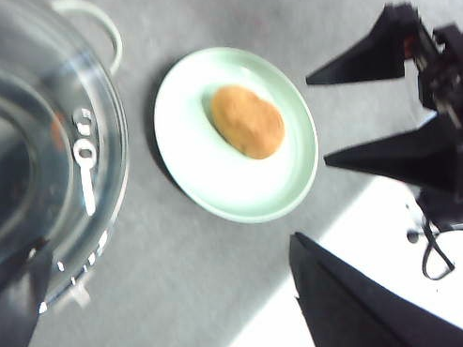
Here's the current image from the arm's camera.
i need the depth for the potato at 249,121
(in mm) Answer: 460 mm, roughly.
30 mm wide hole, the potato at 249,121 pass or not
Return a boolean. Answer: false
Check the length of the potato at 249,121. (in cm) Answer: Looks like 8.9 cm.
